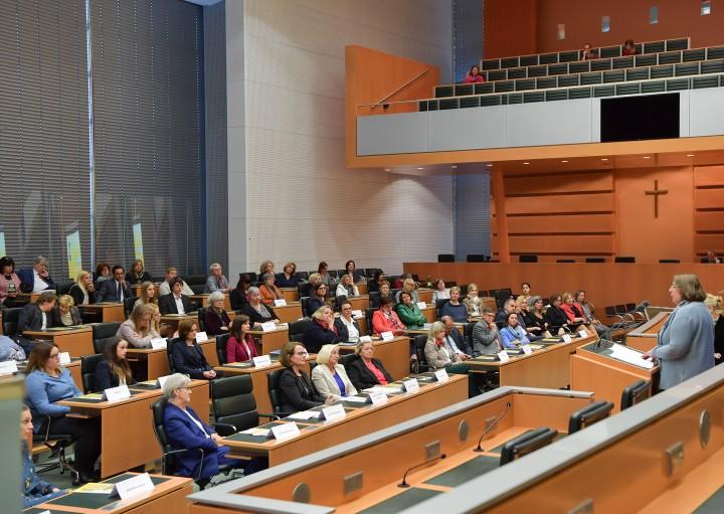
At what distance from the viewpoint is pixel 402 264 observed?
745 inches

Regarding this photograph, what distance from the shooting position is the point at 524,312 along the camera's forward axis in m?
11.8

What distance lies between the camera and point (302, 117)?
1653cm

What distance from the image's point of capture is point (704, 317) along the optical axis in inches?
204

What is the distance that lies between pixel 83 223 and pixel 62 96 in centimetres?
205

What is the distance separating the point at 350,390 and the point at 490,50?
49.3ft

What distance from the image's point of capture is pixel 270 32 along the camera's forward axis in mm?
15570

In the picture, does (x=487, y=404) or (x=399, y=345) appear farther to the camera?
(x=399, y=345)

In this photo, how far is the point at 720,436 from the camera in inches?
146

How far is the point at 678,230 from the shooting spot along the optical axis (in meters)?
17.8

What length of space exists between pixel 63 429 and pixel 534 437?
4012 mm

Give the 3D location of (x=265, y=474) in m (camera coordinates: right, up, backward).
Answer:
(-0.32, -0.71, -2.78)

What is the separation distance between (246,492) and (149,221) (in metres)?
12.8

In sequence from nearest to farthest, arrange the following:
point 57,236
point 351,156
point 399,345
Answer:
point 399,345
point 57,236
point 351,156

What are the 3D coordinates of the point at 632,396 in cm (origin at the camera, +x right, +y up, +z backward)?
(114, -59, -357)

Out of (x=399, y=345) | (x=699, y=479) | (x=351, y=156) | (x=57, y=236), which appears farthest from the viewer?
(x=351, y=156)

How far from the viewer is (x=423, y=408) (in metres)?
6.46

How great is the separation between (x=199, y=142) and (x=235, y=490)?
13915 millimetres

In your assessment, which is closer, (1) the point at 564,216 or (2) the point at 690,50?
(2) the point at 690,50

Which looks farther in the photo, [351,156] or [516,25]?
[516,25]

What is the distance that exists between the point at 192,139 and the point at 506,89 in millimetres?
5885

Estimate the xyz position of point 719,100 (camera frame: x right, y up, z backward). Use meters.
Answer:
(5.66, 2.48, -13.38)

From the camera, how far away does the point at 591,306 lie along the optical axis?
14078 mm
